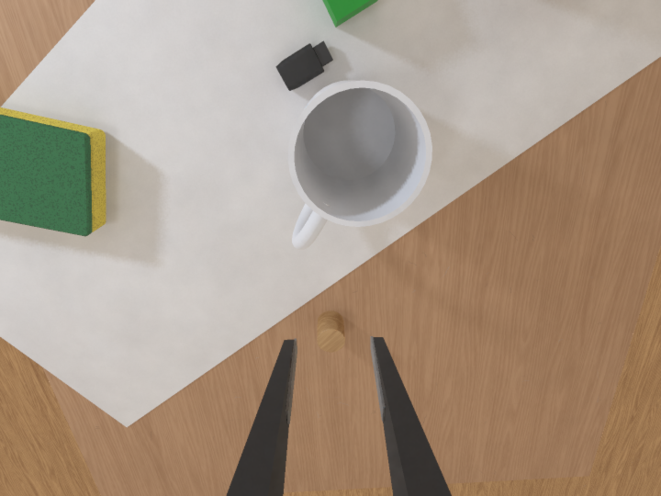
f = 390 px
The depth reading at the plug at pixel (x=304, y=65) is 25 centimetres.
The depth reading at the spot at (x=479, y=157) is 28 centimetres.
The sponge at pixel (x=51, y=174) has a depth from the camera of 26 centimetres.
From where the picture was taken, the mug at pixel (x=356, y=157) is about 28 centimetres away.
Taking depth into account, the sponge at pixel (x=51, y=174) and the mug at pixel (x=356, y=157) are 20 centimetres apart.
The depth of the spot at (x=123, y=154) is 28 centimetres.
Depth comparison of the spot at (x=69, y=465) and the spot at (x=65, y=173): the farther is the spot at (x=69, y=465).
